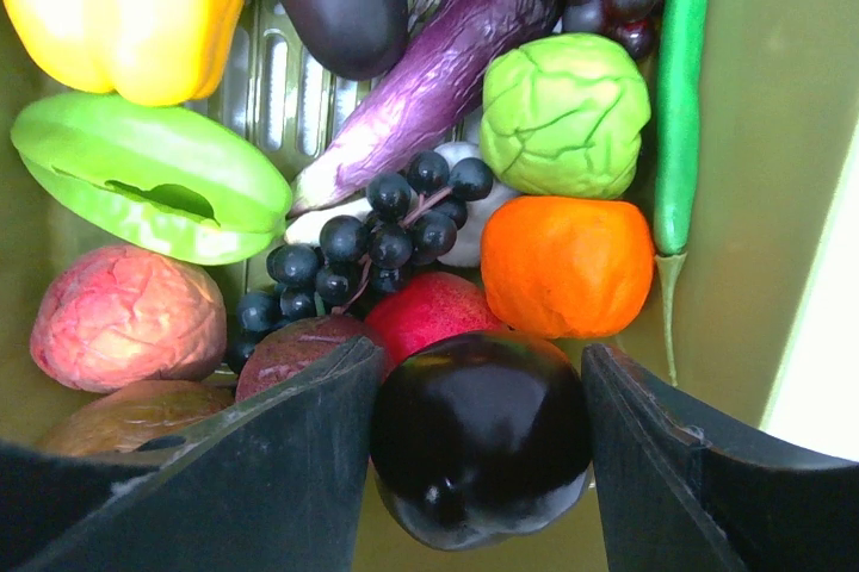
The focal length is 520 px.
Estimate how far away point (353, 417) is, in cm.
10.6
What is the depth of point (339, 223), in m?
0.203
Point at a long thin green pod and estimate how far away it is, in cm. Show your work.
Location: (677, 131)
Opposite edges: (654, 191), (695, 193)
Apparent size = √((695 − 654)² + (193 − 191)²) = 41 px
Actual size ≈ 1.5 cm
Depth = focal length × actual size ÷ apparent size = 520 × 1.5 ÷ 41 = 19.0 cm
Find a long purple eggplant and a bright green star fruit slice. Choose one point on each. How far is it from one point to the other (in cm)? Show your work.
Long purple eggplant: pixel (431, 84), depth ≈ 21.1 cm
Bright green star fruit slice: pixel (149, 179), depth ≈ 18.6 cm
Offset across the image ≈ 10.9 cm
Depth offset = 21.1 − 18.6 = 2.5 cm
Total distance = √(offset across the image² + depth offset²) = √(10.9² + 2.5²) = 11.2 cm
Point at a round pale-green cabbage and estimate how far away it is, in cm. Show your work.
Location: (567, 113)
Opposite edges: (482, 109), (649, 120)
Apparent size = √((649 − 482)² + (120 − 109)²) = 167 px
Actual size ≈ 6.2 cm
Depth = focal length × actual size ÷ apparent size = 520 × 6.2 ÷ 167 = 19.3 cm
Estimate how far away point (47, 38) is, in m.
0.160
